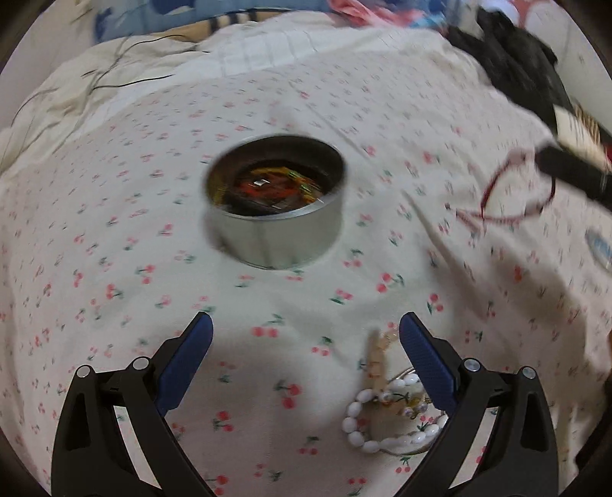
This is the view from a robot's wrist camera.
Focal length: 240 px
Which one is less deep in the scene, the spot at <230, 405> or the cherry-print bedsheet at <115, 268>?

The nearer one is the spot at <230, 405>.

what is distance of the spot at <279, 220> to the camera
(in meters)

I'd estimate 0.123 meters.

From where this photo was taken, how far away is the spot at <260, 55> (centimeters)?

Close to 38.8 centimeters.

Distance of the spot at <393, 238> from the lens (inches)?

6.2 inches or so.

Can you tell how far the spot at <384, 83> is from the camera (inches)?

That's 12.5 inches.

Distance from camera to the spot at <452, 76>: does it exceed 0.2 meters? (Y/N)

Y

